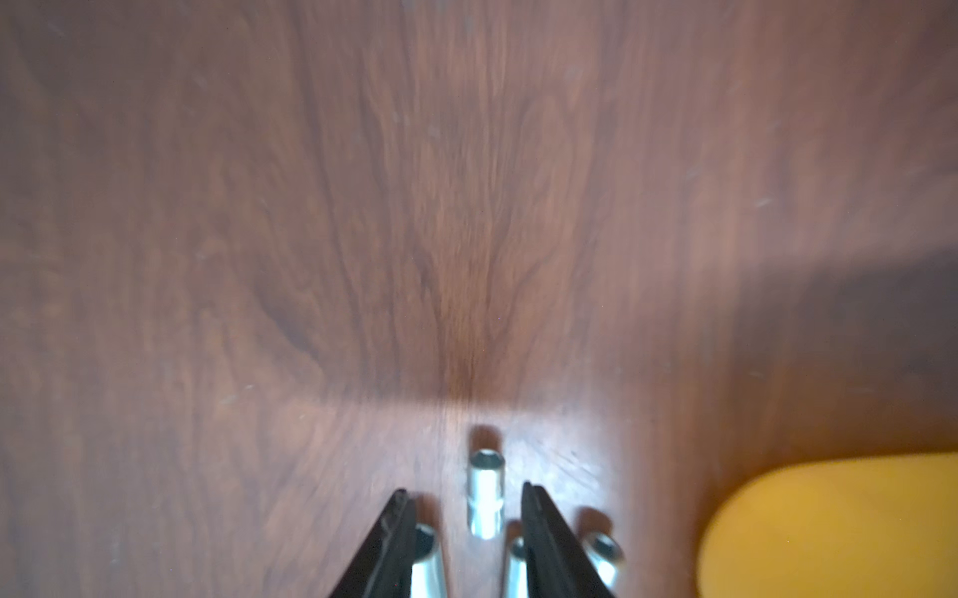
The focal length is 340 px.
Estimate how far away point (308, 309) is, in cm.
12.6
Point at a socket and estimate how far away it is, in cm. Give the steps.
Pixel: (485, 495)
Edges: (483, 539), (487, 449)
Apparent size = √((487 - 483)² + (539 - 449)²) = 90 px
Actual size ≈ 3.5 cm
Distance from the camera = focal length × actual size / apparent size = 340 × 3.5 / 90 = 13.2 cm
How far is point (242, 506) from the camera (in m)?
0.140
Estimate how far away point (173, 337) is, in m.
0.131
